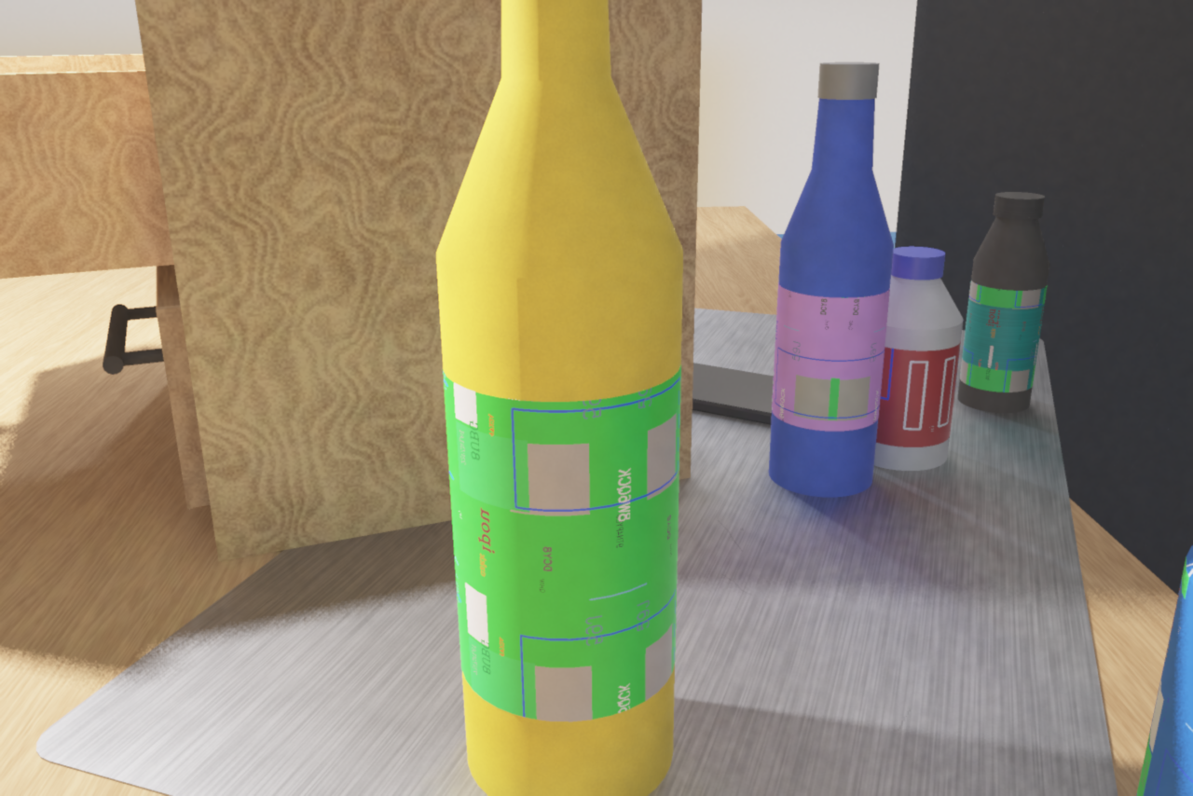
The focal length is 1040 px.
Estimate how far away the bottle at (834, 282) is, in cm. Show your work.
Physical size ≈ 23.1 cm
Edges: (823, 495), (847, 63)
Size in the image = √((847 − 823)² + (495 − 63)²) = 433 px
Distance = focal length × physical size ÷ size in the image = 1040 × 23.1 ÷ 433 = 55.5 cm
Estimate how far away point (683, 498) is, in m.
0.583
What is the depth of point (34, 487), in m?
0.607
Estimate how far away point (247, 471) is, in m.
0.510
